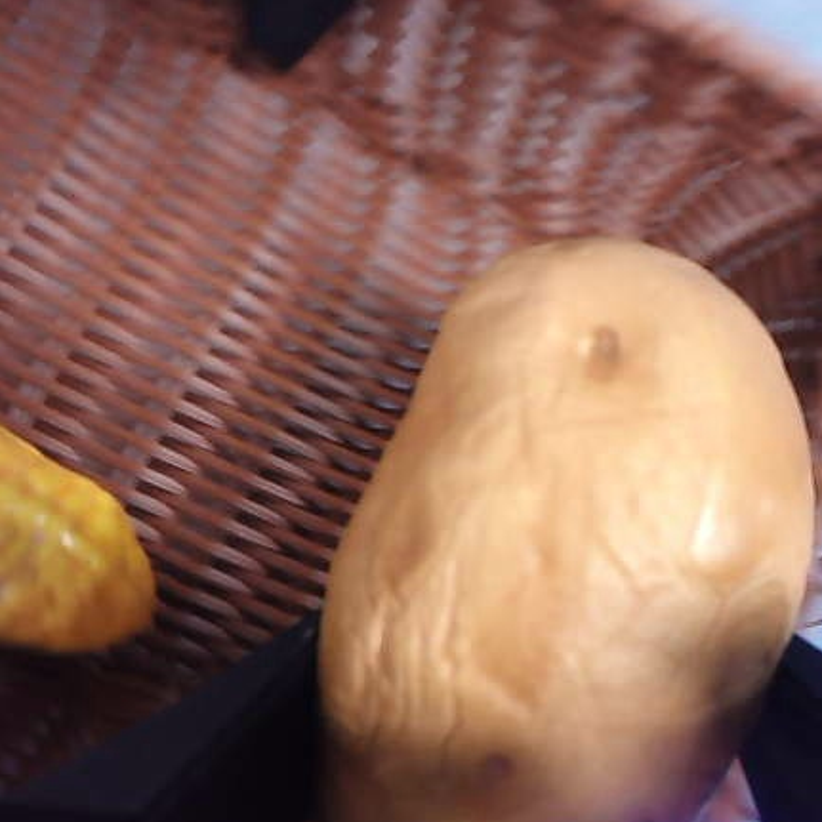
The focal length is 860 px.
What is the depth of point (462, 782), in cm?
8.7
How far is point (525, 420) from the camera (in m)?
0.088
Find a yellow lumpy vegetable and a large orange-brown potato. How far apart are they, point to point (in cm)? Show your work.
Yellow lumpy vegetable: at (12, 550), depth ≈ 19.3 cm
Large orange-brown potato: at (575, 569), depth ≈ 8.3 cm
Offset across the image ≈ 12.0 cm
Depth offset = 19.3 - 8.3 = 11.0 cm
Straight-line distance = √(offset across the image² + depth offset²) = √(12.0² + 11.0²) = 16.3 cm
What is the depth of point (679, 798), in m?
0.093
